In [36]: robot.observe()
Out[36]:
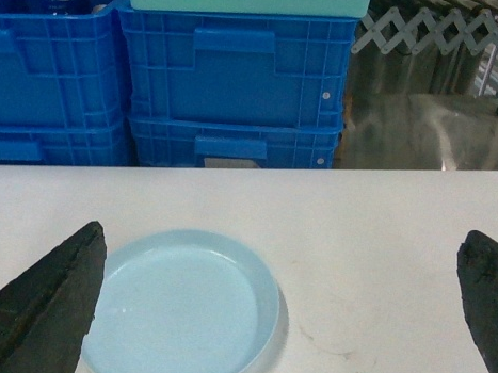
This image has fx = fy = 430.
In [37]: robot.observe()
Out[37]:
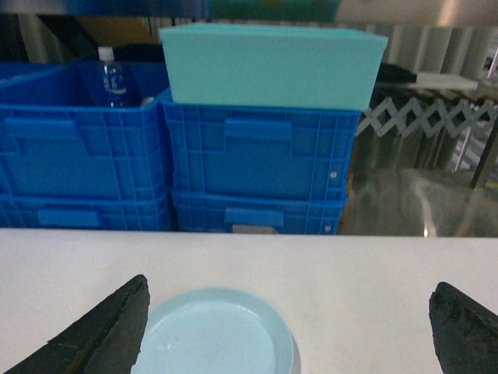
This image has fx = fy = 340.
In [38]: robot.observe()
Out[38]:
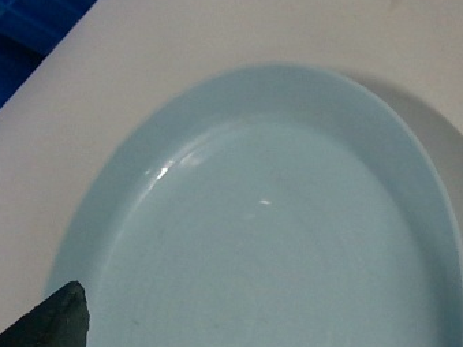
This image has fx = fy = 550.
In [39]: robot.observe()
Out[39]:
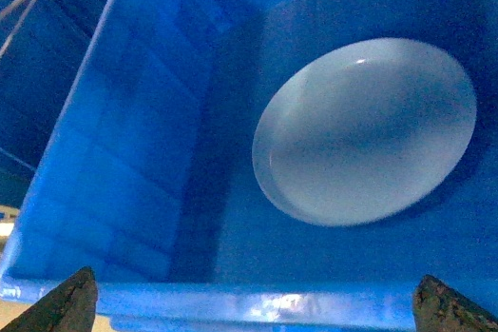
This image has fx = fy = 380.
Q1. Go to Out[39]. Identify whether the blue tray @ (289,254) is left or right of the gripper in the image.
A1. Going by the photo, right.

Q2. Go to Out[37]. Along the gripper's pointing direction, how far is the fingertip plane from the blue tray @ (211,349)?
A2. It's 17.7 centimeters.

